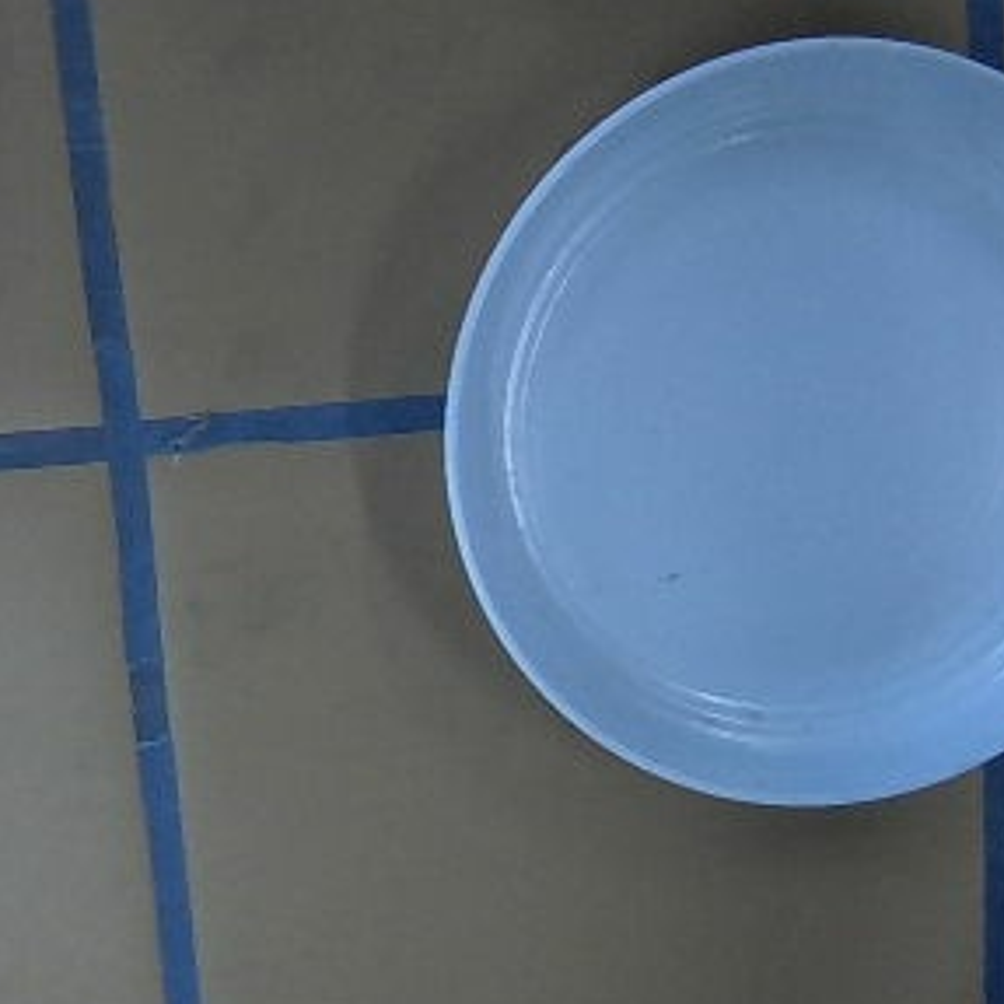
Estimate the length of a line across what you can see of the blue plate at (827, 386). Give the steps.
Real size ≈ 20.3 cm
Opposite edges: (825, 40), (825, 802)
Apparent size = 802 - 40 = 762 px
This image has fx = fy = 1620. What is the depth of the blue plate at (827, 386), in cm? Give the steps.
Distance from the camera = focal length * real size / apparent size = 1620 * 20.3 / 762 = 43.2 cm
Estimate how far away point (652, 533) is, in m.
0.448
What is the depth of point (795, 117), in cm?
42.2
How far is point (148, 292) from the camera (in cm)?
43.4
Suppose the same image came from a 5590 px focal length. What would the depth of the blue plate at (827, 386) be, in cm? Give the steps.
Distance from the camera = focal length * real size / apparent size = 5590 * 20.3 / 762 = 148.9 cm
